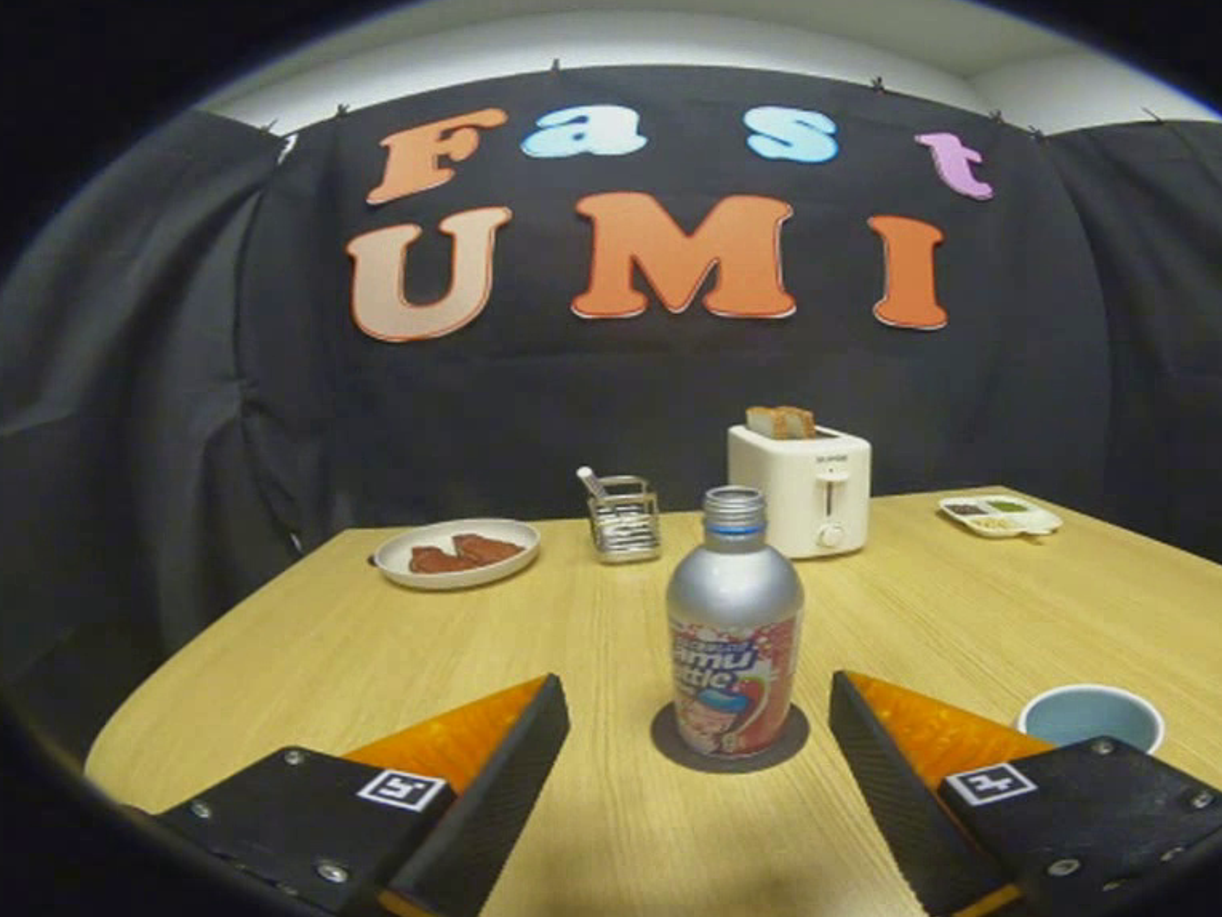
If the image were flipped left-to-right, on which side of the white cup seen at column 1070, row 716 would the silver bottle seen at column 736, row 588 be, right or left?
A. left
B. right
B
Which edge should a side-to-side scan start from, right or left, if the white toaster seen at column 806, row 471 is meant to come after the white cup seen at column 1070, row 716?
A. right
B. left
A
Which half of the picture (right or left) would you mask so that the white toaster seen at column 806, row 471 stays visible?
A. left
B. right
A
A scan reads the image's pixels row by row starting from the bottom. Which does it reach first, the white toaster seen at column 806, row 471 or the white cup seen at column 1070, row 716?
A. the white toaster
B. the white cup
B
